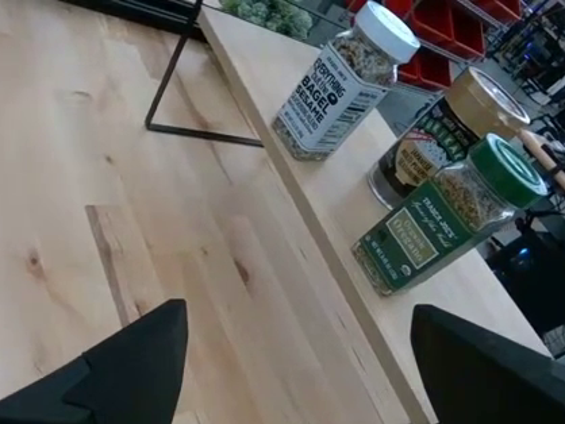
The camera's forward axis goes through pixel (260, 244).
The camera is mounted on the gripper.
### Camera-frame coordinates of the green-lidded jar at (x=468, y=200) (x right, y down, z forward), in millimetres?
(112, -25, 236)

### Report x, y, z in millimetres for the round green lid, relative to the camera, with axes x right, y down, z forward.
(127, -36, 221)

